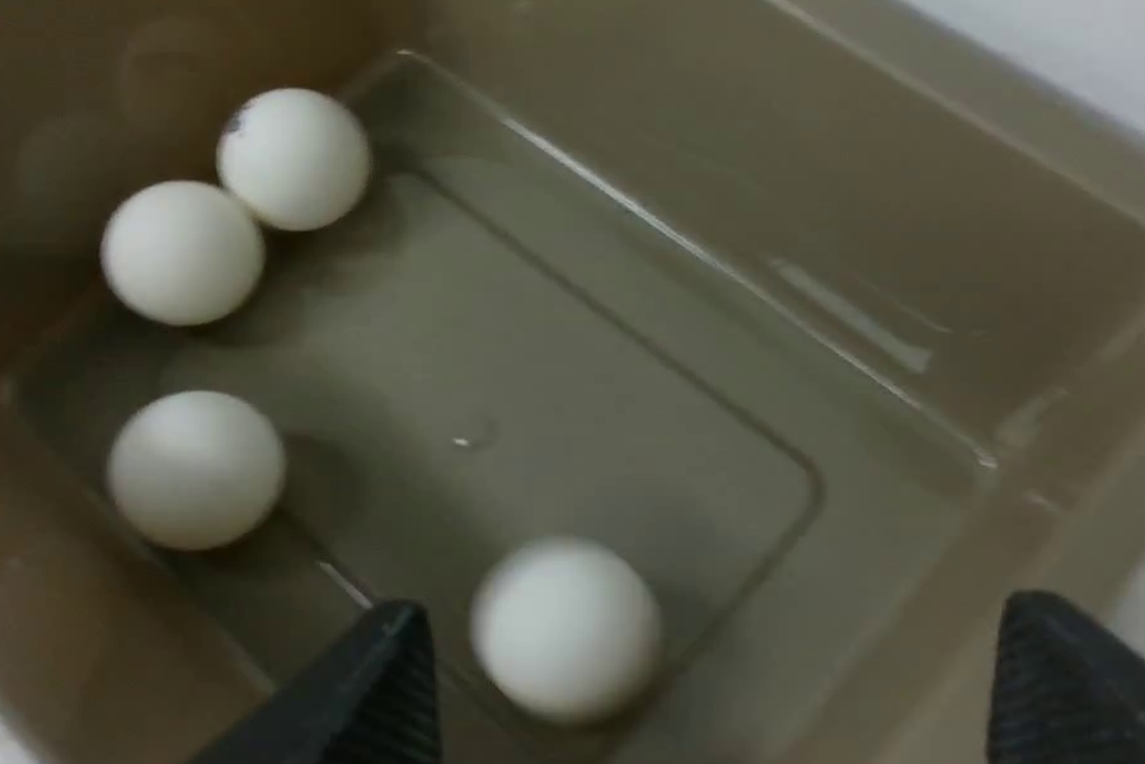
(1) If an outpainting tool extended the scene outward past the white table tennis ball at (291,151), away from the plain ball at (568,613), which border would grow, left or right?
[1] left
[2] right
Solution: [1]
(2) If the image is cropped to the columns between its right edge and the plain ball at (568,613)'s center, is the white table tennis ball at (291,151)'s center inside the crop?
[1] no
[2] yes
Solution: [1]
(3) If the picture were mirrored top-to-bottom, would the white table tennis ball at (291,151) then sit nearer the top edge than the plain ball at (568,613)?
[1] yes
[2] no
Solution: [2]
(4) If the picture were mirrored top-to-bottom, would the white table tennis ball at (291,151) then sit nearer the top edge than the plain ball at (568,613)?
[1] yes
[2] no
Solution: [2]
